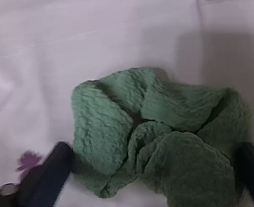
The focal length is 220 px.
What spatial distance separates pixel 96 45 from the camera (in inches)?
6.28

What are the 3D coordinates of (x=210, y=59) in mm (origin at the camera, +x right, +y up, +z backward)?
(53, 28, -133)

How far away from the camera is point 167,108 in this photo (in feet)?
0.354

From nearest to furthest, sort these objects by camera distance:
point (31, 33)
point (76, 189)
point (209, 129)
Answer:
point (209, 129)
point (76, 189)
point (31, 33)

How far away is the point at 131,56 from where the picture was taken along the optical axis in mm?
148

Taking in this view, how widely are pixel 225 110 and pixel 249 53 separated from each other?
5.4cm

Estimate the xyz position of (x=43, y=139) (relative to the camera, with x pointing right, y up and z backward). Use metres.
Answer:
(-0.059, -0.026, -0.148)

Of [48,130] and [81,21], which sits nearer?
[48,130]

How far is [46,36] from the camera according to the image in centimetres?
17.8

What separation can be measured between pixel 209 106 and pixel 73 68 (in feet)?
0.332

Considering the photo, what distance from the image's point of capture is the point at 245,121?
0.099 m

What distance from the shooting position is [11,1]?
213mm

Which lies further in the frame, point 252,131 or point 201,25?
point 201,25

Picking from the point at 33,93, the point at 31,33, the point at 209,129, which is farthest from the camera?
the point at 31,33

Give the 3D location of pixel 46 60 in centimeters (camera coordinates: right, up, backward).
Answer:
(-6.6, 3.3, -16.9)

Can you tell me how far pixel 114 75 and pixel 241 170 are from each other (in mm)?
85

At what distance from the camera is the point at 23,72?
0.565ft

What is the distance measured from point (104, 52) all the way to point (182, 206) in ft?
0.370

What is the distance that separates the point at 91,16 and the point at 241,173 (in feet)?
0.510

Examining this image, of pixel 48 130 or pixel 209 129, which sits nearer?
pixel 209 129

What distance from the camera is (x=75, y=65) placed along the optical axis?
159mm

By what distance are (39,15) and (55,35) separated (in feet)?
0.127

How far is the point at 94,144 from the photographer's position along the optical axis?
0.109 m
